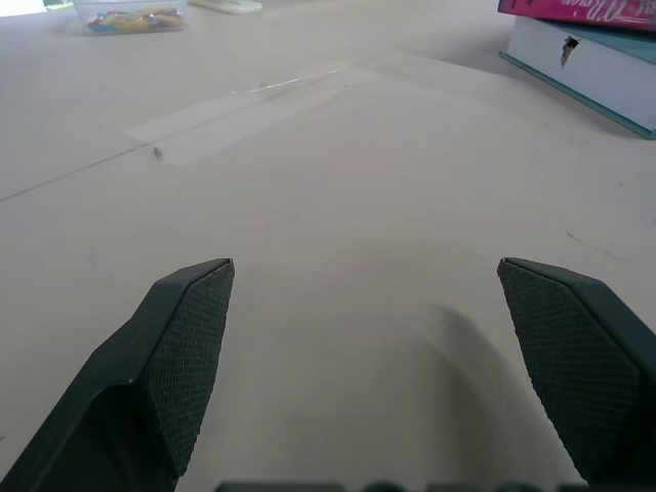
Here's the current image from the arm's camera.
Prompt: does the spot at [480, 464] sit further than 10 centimetres away from the lens
(Y/N)
Response: N

Prompt: does the spot at [613, 24] sit further than 10 centimetres away from the lens
(Y/N)
Response: Y

Prompt: does the spot at [571, 448] sit further than 5.7 centimetres away from the lens
(Y/N)
Response: Y

Prompt: does the spot at [583, 68] sit further than 30 centimetres away from the lens
(Y/N)
Response: N

